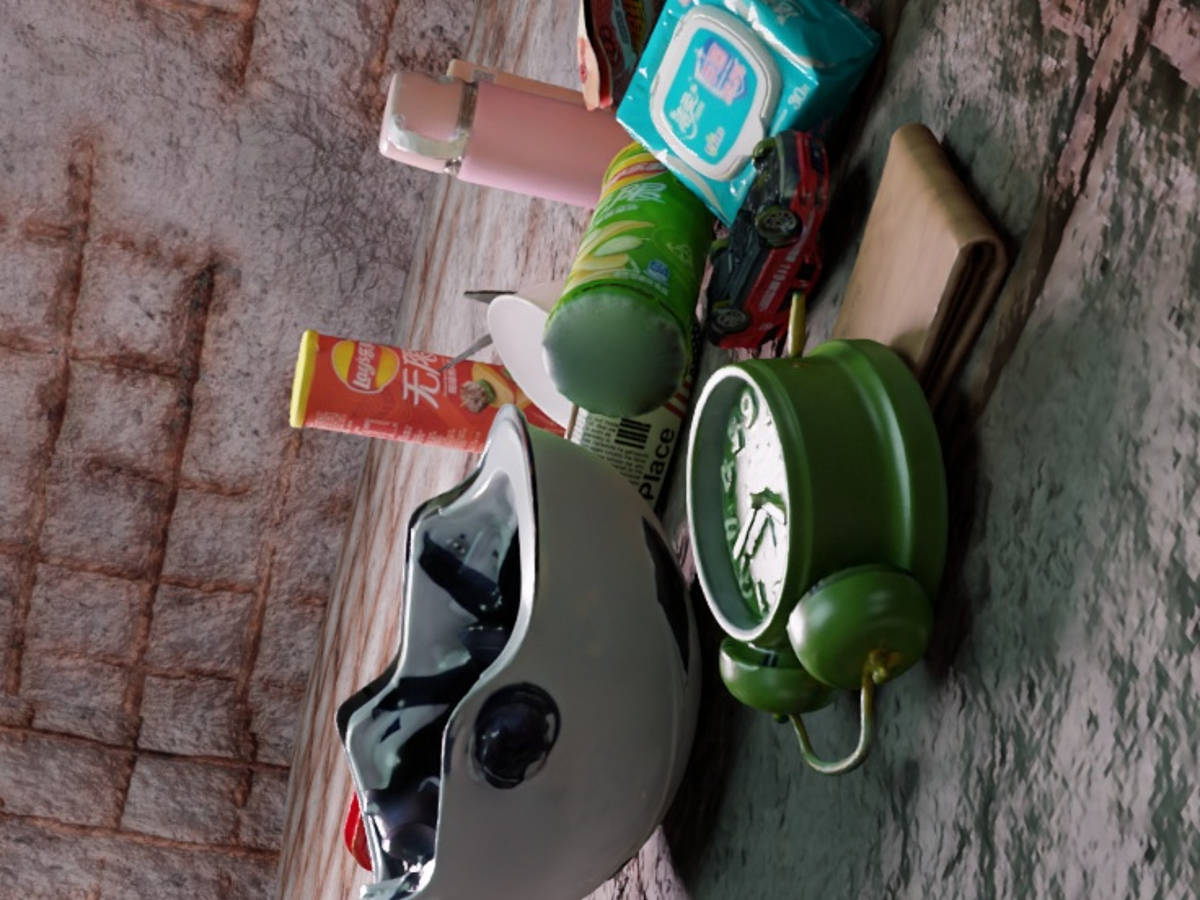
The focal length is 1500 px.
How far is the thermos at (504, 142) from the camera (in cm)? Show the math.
Opposite edges: (387, 86), (624, 148)
True span parallel to the image plane ≈ 15.8 cm
Apparent span = √((624 − 387)² + (148 − 86)²) = 245 px
Distance from the camera = focal length × true span ÷ apparent span = 1500 × 15.8 ÷ 245 = 96.7 cm
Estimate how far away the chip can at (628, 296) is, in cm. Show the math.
Opposite edges: (682, 183), (590, 413)
True span parallel to the image plane ≈ 13.0 cm
Apparent span = √((682 − 590)² + (413 − 183)²) = 248 px
Distance from the camera = focal length × true span ÷ apparent span = 1500 × 13.0 ÷ 248 = 78.6 cm
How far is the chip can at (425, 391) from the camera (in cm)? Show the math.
Opposite edges: (291, 391), (562, 429)
True span parallel to the image plane ≈ 20.0 cm
Apparent span = √((562 − 291)² + (429 − 391)²) = 274 px
Distance from the camera = focal length × true span ÷ apparent span = 1500 × 20.0 ÷ 274 = 109.5 cm
